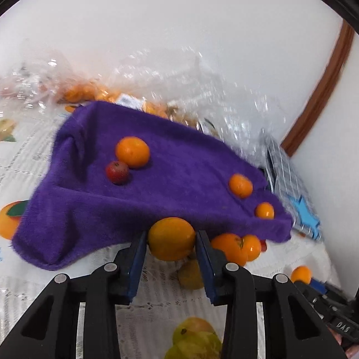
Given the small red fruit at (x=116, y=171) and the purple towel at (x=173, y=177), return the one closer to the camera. That's the small red fruit.
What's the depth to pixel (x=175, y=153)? Its depth is about 11.1 inches.
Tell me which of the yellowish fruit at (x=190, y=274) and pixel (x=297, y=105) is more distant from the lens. Probably pixel (x=297, y=105).
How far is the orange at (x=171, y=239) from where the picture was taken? The orange at (x=171, y=239) sits about 4.3 inches away.
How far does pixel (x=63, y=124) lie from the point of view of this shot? That's 5.3 inches.
